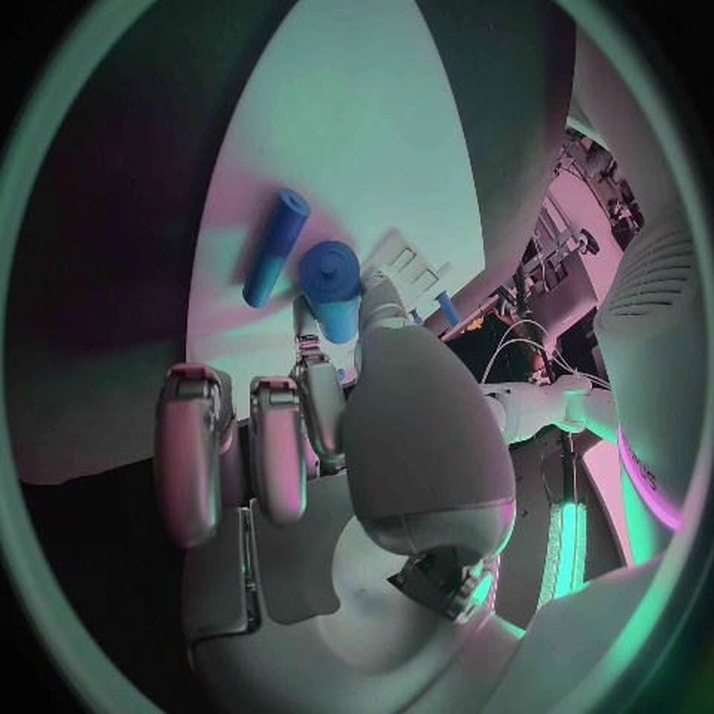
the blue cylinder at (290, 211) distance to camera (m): 0.065
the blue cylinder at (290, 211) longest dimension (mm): 47
